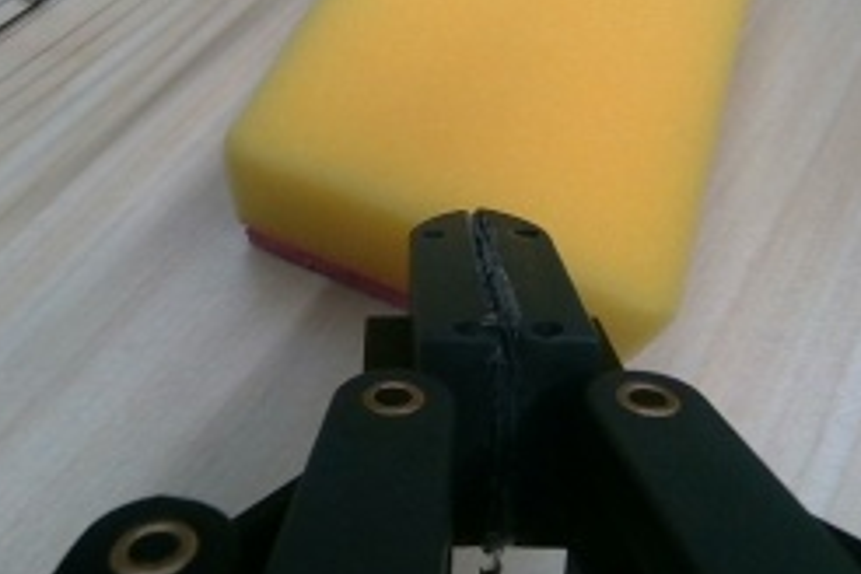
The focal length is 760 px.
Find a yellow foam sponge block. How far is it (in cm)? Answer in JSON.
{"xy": [502, 75], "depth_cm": 11.2}
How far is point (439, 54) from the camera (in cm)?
11.3
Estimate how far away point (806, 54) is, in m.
0.173
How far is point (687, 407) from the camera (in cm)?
6.8
